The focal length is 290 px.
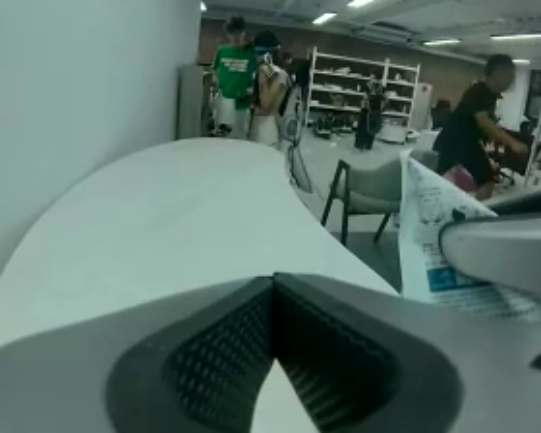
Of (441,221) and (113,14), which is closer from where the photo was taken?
(441,221)

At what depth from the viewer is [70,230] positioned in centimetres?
46.4

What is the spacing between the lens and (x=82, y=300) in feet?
1.152

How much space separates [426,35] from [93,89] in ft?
18.430

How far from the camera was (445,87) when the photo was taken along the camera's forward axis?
4534 millimetres

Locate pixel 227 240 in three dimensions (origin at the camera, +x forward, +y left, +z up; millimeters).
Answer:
(534, 78, -44)

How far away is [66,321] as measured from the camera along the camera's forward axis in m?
0.318

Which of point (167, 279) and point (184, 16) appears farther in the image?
point (184, 16)

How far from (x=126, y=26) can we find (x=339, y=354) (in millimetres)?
979

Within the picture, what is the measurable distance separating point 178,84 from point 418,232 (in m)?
1.780

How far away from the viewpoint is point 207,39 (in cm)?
432.2

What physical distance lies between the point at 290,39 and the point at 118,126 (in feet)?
15.086

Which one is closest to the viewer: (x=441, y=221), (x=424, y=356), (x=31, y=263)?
(x=424, y=356)

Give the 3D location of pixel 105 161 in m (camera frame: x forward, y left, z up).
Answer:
(0.764, 0.475, 0.139)

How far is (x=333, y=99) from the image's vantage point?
4718 mm

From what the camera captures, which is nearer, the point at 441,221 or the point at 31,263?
the point at 441,221

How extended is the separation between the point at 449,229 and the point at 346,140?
16.897 ft

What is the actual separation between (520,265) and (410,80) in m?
5.444

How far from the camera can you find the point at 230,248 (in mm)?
516

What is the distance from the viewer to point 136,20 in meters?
0.761

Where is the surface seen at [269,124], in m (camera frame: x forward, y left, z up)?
(2.026, 0.007, 0.656)

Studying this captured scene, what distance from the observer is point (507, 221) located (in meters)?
0.120

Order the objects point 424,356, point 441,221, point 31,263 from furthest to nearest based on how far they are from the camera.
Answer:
point 31,263 > point 441,221 > point 424,356
